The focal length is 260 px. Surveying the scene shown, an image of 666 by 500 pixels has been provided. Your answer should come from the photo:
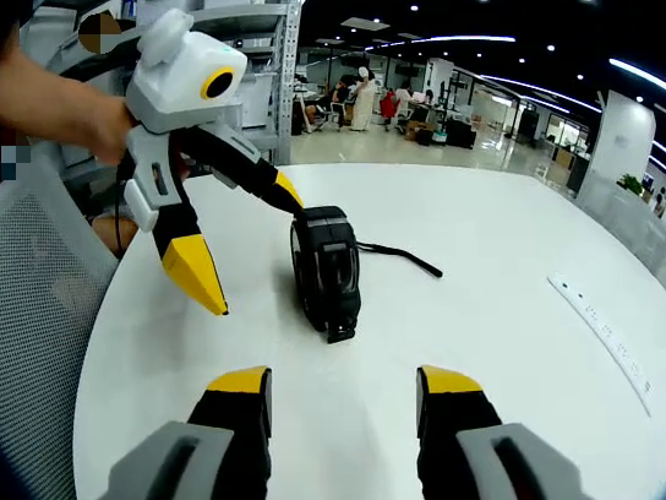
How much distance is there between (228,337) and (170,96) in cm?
19.2

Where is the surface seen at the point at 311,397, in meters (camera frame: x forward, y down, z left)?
(0.169, 0.109, 0.017)

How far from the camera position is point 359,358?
0.200m

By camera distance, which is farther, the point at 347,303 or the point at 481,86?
the point at 481,86

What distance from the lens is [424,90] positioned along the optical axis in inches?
195.84

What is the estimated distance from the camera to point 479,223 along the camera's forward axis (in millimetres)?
405

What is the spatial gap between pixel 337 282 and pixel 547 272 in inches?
13.79

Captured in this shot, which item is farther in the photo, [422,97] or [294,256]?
[422,97]

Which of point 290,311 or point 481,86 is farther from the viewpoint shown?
point 481,86

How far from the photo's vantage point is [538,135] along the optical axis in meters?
4.354

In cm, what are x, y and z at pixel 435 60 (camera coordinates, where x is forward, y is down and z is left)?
(466.0, -459.3, -239.3)

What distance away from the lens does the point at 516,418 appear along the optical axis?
14.2 cm

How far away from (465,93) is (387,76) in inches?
76.71

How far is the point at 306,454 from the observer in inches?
5.25

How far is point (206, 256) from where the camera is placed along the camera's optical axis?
12.9cm

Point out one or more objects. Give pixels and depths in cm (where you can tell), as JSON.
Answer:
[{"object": "tape measure", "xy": [325, 268], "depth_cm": 19.2}, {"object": "mesh chair", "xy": [25, 314]}]

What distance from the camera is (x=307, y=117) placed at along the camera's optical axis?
4034 mm

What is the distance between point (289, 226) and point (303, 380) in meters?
0.220
